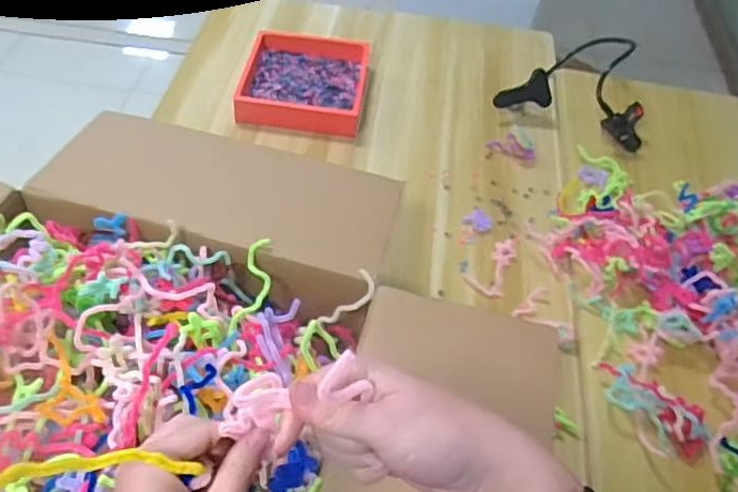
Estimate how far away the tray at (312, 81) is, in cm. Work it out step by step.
Edge pixels: (241, 75), (365, 91)
Physical span ≈ 26.9 cm
Span in the image = √((365 - 241)² + (91 - 75)²) = 125 px
Focal length ≈ 610 px
Distance from the camera = focal length × physical span / span in the image = 610 × 26.9 / 125 = 131.3 cm
